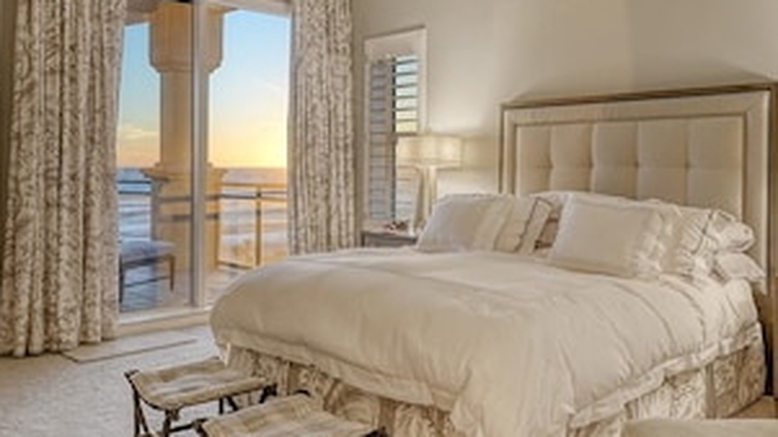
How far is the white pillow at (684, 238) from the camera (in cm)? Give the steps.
Opposite edges: (690, 206), (684, 277)
True size ≈ 33.9 cm
Size in the image = √((690 - 684)² + (277 - 206)²) = 71 px
Focal length ≈ 710 px
Depth = focal length · true size / size in the image = 710 · 33.9 / 71 = 339.0 cm
